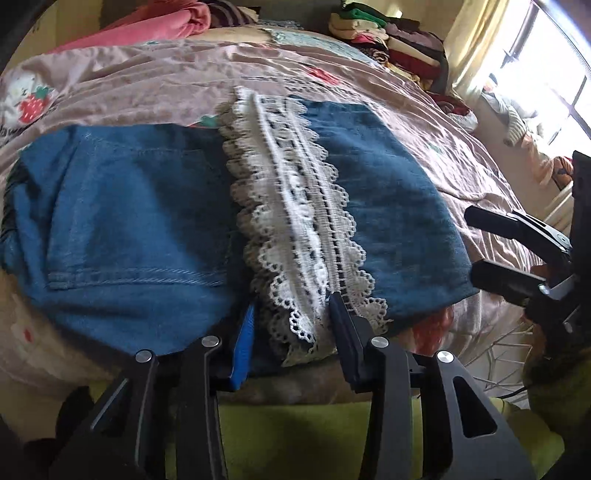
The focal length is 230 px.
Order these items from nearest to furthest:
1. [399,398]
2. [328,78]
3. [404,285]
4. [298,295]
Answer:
[399,398], [298,295], [404,285], [328,78]

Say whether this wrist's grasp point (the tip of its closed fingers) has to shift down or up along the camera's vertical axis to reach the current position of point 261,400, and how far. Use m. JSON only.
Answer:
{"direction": "down", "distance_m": 0.053}

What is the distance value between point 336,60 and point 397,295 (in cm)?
64.7

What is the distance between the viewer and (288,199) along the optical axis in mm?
122

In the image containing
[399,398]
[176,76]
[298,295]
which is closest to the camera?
[399,398]

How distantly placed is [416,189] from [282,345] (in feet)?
0.507

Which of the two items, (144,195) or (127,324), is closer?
(127,324)

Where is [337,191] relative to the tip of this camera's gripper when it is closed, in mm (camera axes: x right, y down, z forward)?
(29, -69, 15)

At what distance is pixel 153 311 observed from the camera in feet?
0.263

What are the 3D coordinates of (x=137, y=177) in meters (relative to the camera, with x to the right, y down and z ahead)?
(-0.098, -0.041, 0.114)

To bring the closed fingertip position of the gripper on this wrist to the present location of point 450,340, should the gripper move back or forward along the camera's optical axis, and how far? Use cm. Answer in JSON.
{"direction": "forward", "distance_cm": 2.0}

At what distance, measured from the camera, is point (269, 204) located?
11.9 cm

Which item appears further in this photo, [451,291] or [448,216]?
[448,216]

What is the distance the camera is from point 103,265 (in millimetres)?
77

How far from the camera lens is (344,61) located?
1.566ft

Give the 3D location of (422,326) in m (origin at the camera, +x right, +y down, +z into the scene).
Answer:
(0.098, 0.064, 0.144)

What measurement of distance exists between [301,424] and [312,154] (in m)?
0.160

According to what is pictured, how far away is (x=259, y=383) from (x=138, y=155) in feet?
0.541

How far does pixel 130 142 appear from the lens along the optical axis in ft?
0.393

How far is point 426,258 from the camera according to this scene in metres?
0.147

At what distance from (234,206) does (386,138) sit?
0.556 feet

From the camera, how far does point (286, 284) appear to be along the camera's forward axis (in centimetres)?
10.6

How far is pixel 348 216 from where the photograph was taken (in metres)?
0.141

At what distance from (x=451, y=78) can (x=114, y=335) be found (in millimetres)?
2168

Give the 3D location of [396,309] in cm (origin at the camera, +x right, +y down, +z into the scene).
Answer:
(6.3, 4.0, 12.4)

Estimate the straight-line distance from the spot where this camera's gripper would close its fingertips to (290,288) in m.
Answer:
0.028

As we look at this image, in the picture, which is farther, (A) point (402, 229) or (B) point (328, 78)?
(B) point (328, 78)
